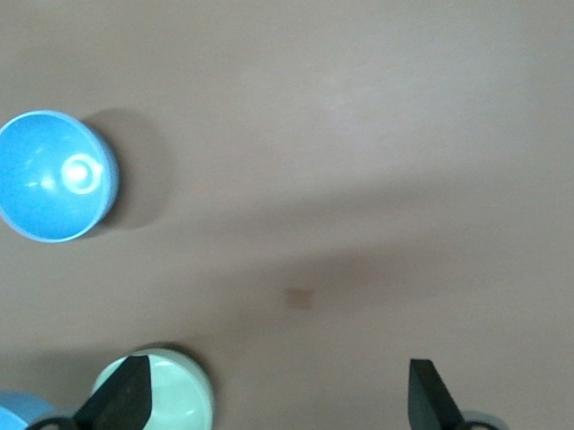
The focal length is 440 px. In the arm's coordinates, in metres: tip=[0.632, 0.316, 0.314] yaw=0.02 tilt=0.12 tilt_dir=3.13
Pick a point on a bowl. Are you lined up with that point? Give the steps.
Bowl: at (51, 170)
Spot straight below the gripper: (336, 229)
Error right in the image ≈ -0.314 m
Error up in the image ≈ 0.067 m
Image right, in the arm's axes = (cos(yaw), sin(yaw)) = (cos(0.02), sin(0.02)) = (1.000, 0.020)
Image up, in the arm's axes = (-sin(yaw), cos(yaw)) = (-0.020, 1.000)
Move = error right × image right + error up × image up = -0.314 × (1.000, 0.020) + 0.067 × (-0.020, 1.000) = (-0.315, 0.061) m
Goal = tip + move = (0.632, 0.316) + (-0.315, 0.061) = (0.317, 0.377) m
Length of the move = √((-0.315)² + 0.061²) = 0.321 m
Lined up (within 0.02 m)? 0.321 ≥ 0.02, so no
